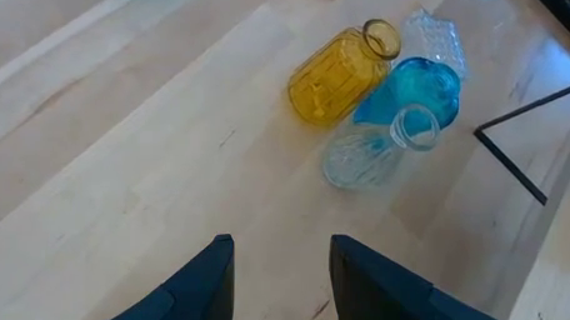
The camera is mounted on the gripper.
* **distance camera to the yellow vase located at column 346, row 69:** 13 inches.
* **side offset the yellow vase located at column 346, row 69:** Right: 3 inches.
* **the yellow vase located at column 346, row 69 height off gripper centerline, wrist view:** Up: 1 inch.
